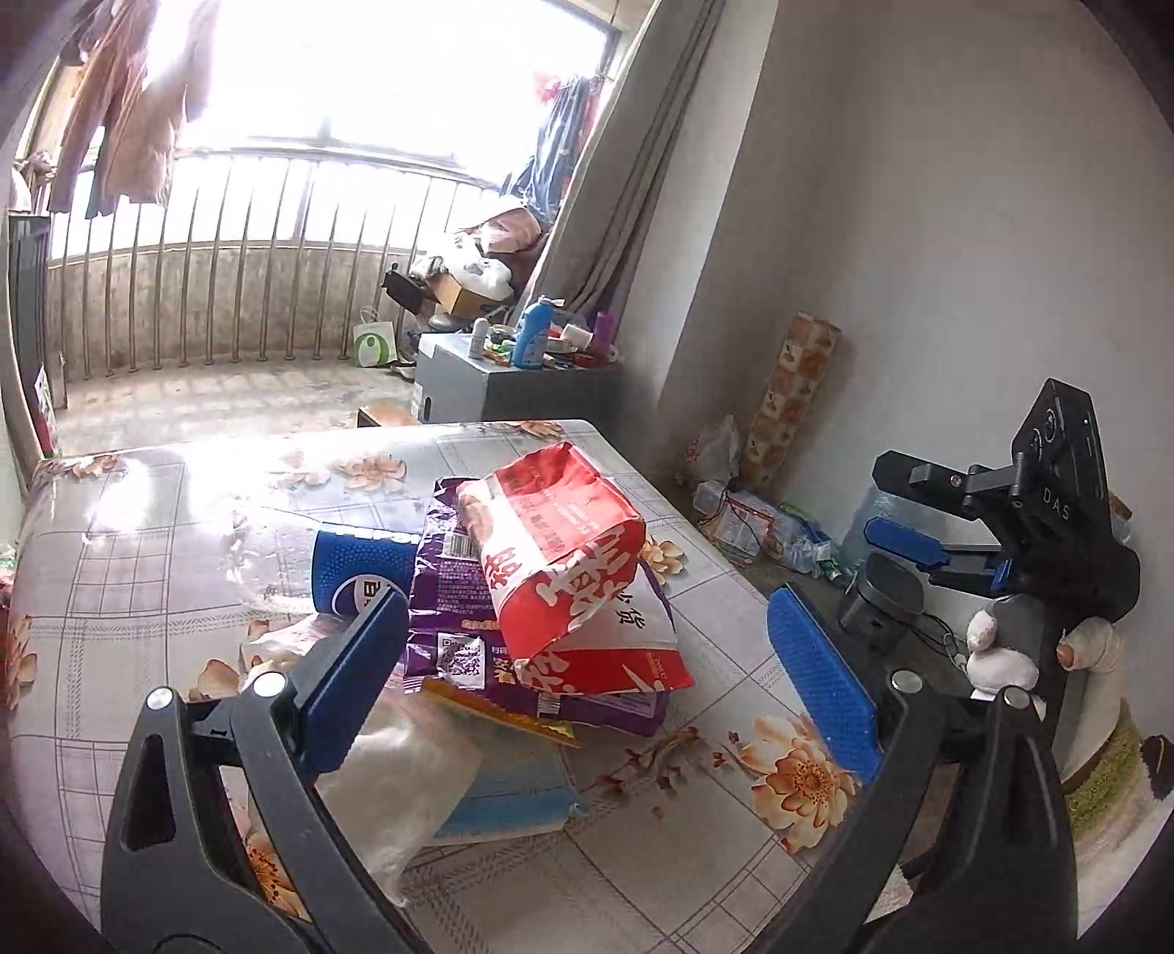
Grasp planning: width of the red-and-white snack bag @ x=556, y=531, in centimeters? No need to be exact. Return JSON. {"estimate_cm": 8}
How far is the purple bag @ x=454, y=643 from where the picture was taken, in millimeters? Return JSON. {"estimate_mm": 200}
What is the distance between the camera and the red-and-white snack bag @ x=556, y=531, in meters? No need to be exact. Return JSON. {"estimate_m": 0.22}
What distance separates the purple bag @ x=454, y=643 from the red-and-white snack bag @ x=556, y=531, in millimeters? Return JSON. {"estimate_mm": 76}
